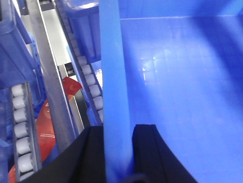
Estimate how far the blue bin at (178, 96) lies from the spot at (132, 57) in the physical scene.
1: 0.05 m
2: 0.17 m
3: 0.03 m
4: 0.09 m
4: 0.09 m
I want to know how far the blue bin at (178, 96) is from the camera.
1: 0.29 m
2: 0.43 m
3: 0.63 m
1: 0.29 m
what depth is the spot at (164, 16) at
1: 0.34 m
2: 0.20 m
3: 0.12 m
1: 0.34 m
